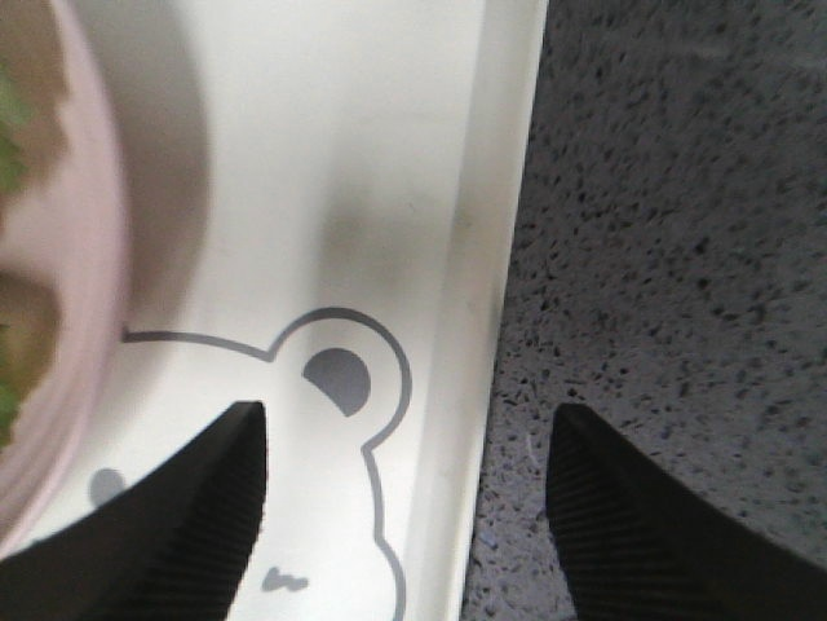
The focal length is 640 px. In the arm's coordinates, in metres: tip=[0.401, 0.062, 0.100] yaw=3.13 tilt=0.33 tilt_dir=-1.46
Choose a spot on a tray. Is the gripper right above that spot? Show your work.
Tray: pixel (323, 154)
Going straight down, the gripper lands at: (416, 406)
Gap right in the image: about -0.024 m
Gap up in the image: about 0.061 m
Image right, in the arm's axes = (cos(yaw), sin(yaw)) = (cos(3.13), sin(3.13)) = (-1.000, 0.012)
Image up, in the arm's axes = (-sin(yaw), cos(yaw)) = (-0.012, -1.000)
Move = gap right * image right + gap up * image up = -0.024 * (-1.000, 0.012) + 0.061 * (-0.012, -1.000) = (0.023, -0.061) m
Goal = tip + move = (0.401, 0.062) + (0.023, -0.061) = (0.424, 0.001) m
Length of the move = sqrt(0.023^2 + (-0.061)^2) = 0.065 m
Lined up (within 0.02 m)? 0.065 >= 0.02, so no
